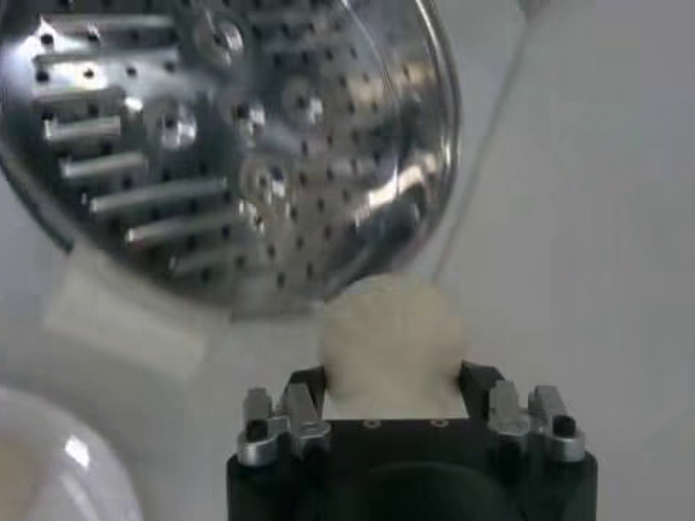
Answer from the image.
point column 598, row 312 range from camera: 0.39 m
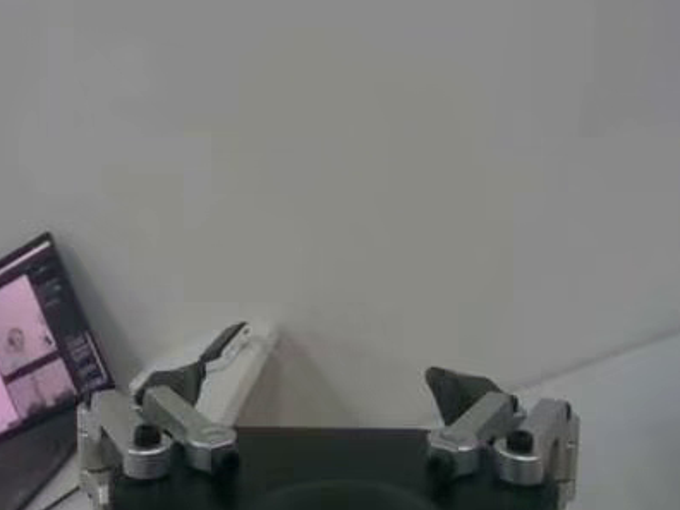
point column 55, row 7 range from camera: 0.71 m
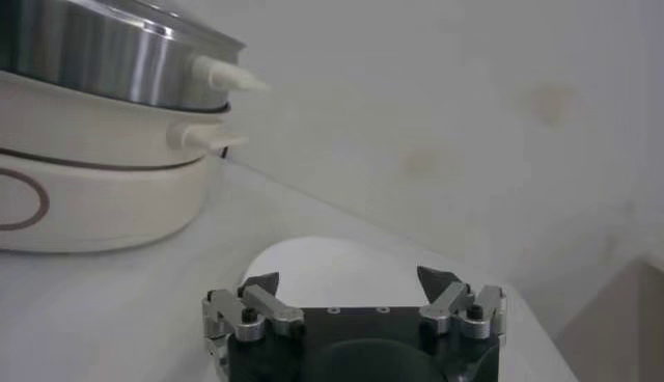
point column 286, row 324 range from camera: 0.15 m
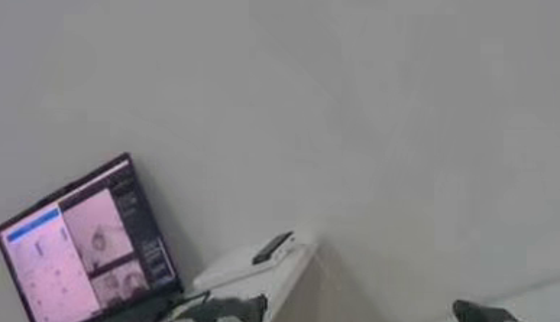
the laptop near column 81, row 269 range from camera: 0.92 m
